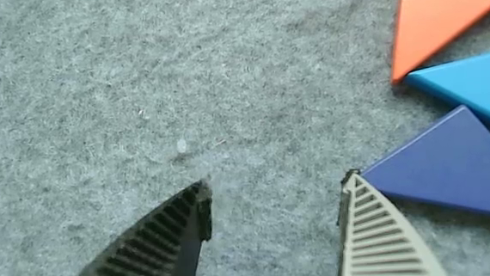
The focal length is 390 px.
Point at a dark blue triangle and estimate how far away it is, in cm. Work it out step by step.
Location: (453, 165)
Opposite edges: (433, 203), (448, 114)
Size in the image = √((448 - 433)² + (203 - 114)²) = 90 px
Physical size ≈ 3.0 cm
Depth = focal length × physical size / size in the image = 390 × 3.0 / 90 = 13.0 cm
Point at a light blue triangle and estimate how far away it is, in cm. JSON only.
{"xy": [474, 82], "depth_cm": 12.9}
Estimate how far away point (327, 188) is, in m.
0.144
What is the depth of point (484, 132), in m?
0.125
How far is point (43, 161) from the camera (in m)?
0.178
